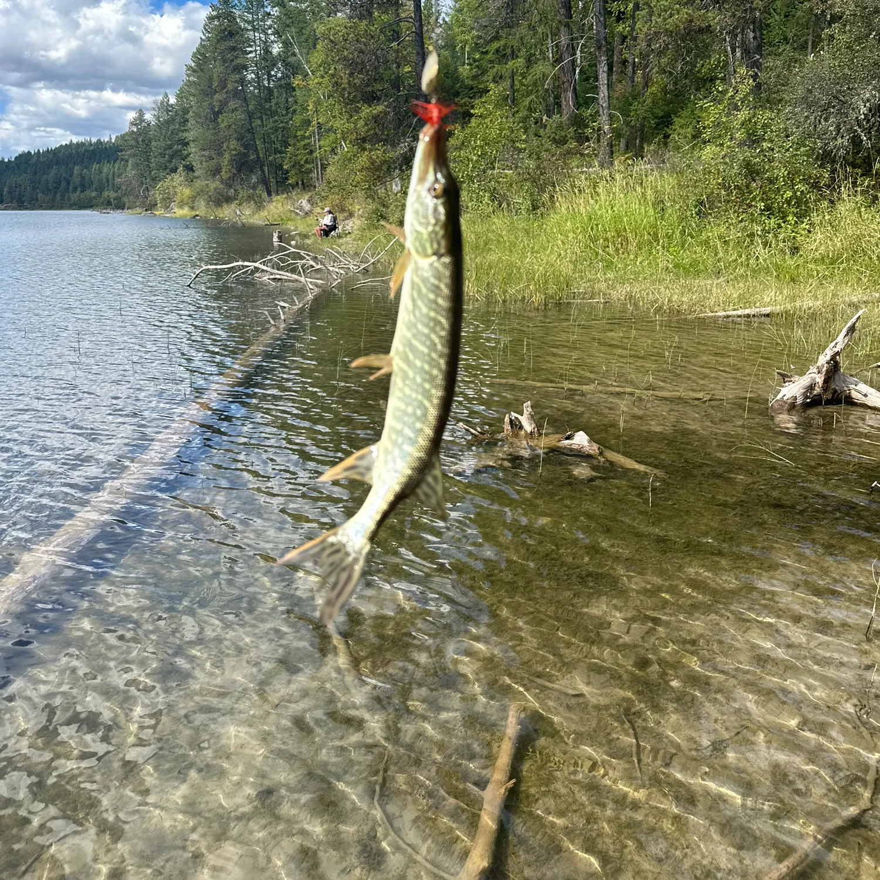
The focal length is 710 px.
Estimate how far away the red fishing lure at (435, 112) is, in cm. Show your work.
Opposite edges: (410, 104), (453, 110)
Actual size ~ 8.7 cm
Size in pixels = sqrt((453 - 410)**2 + (110 - 104)**2) = 43 px
Distance = focal length * actual size / size in pixels = 710 * 8.7 / 43 = 143.7 cm
